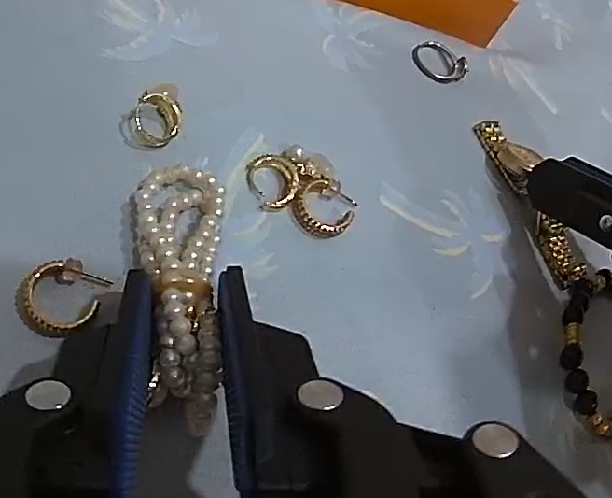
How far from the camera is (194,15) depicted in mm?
189

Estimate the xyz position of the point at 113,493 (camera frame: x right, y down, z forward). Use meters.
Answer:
(-0.023, 0.033, 0.068)

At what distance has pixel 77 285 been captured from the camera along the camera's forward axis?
12.6cm

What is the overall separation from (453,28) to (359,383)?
0.577ft

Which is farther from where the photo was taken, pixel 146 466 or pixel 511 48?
pixel 511 48

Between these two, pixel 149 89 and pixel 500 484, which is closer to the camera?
pixel 500 484

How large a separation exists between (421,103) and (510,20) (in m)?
0.126

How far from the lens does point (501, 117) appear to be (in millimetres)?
236

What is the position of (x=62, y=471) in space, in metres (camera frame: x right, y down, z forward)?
(-0.031, 0.031, 0.069)

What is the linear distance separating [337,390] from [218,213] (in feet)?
0.232

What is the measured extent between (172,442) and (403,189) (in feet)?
0.359

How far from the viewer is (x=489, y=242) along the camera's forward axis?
19.3 cm

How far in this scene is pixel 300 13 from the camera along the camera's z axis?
0.214 metres

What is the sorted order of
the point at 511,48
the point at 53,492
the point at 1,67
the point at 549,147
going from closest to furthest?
the point at 53,492
the point at 1,67
the point at 549,147
the point at 511,48

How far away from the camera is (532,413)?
16.5 cm

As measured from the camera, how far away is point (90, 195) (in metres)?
0.139

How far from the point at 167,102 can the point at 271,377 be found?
102 millimetres

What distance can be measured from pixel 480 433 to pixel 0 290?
10.3cm

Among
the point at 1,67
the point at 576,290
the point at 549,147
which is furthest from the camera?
the point at 549,147

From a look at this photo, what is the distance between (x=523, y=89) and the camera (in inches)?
10.10

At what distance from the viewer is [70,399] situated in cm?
7.7

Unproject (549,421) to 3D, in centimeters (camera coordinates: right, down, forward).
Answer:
(7.9, 5.7, 16.6)

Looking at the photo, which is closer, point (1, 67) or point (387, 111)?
point (1, 67)
